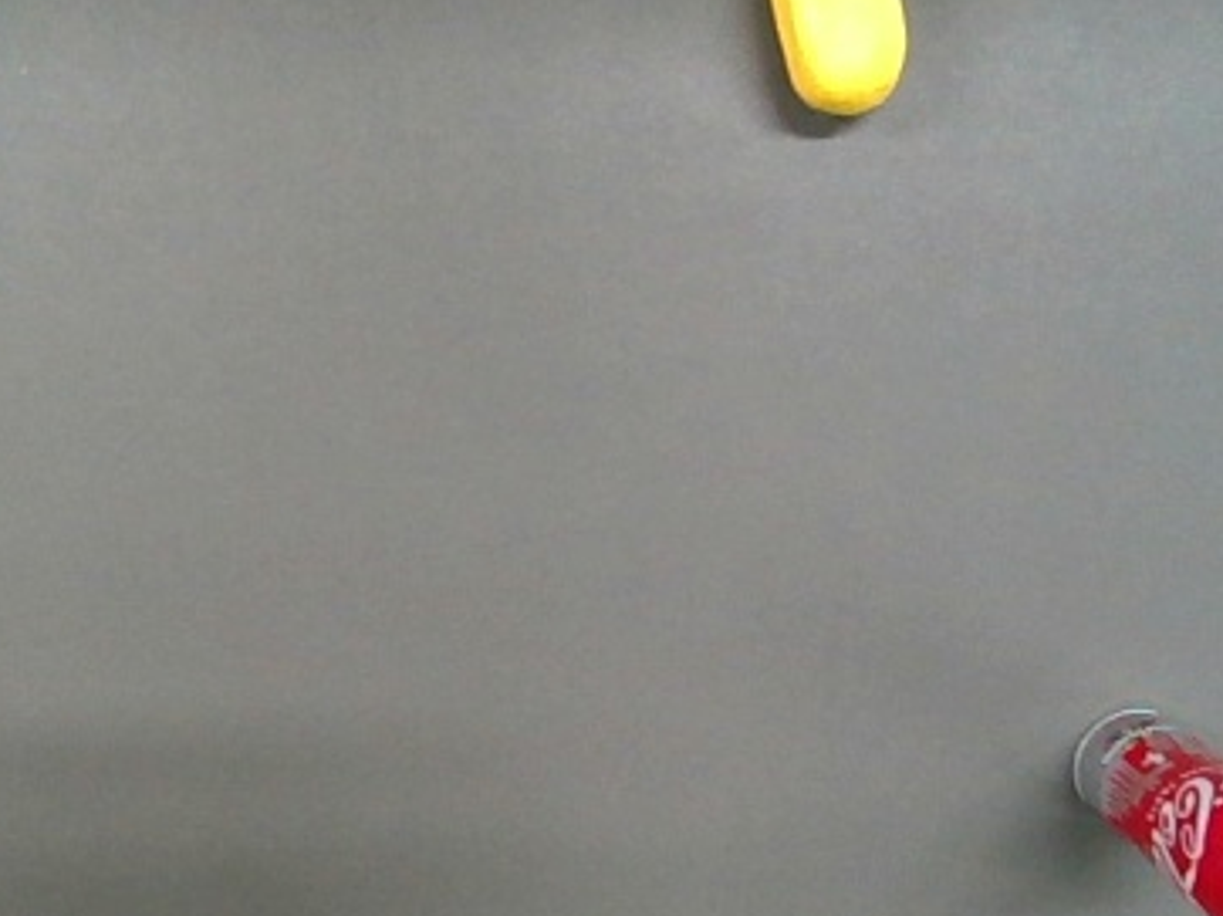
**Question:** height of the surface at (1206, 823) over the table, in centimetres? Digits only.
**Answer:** 10.9

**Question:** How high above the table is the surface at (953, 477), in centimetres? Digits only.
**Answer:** 0.0

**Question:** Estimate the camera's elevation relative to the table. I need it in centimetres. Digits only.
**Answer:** 55.0

